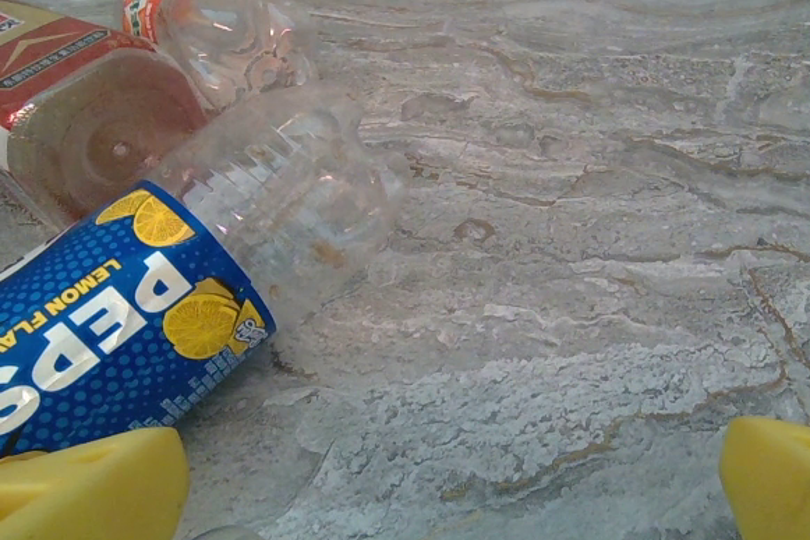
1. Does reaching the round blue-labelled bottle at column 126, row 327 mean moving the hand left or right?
left
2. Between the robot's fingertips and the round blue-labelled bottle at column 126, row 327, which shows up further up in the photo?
the round blue-labelled bottle at column 126, row 327
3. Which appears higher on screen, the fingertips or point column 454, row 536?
the fingertips
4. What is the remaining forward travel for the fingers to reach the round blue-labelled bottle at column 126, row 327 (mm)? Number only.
34
